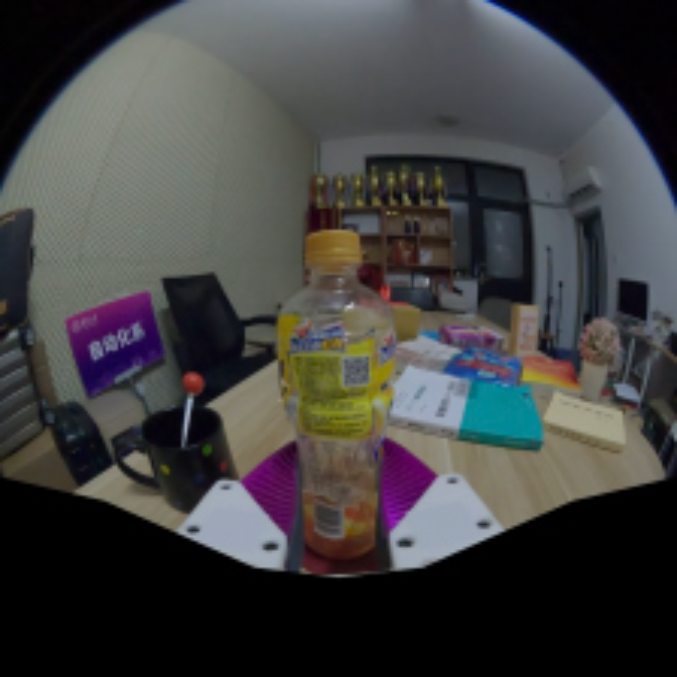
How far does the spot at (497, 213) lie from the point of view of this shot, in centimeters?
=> approximately 283.9 centimeters
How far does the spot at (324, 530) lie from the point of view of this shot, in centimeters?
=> approximately 14.5 centimeters
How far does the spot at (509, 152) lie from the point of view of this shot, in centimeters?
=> approximately 244.8 centimeters
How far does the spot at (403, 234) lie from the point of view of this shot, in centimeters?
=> approximately 293.6 centimeters
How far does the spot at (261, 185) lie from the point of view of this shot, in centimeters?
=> approximately 217.1 centimeters
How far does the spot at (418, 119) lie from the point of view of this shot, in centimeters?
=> approximately 234.8 centimeters
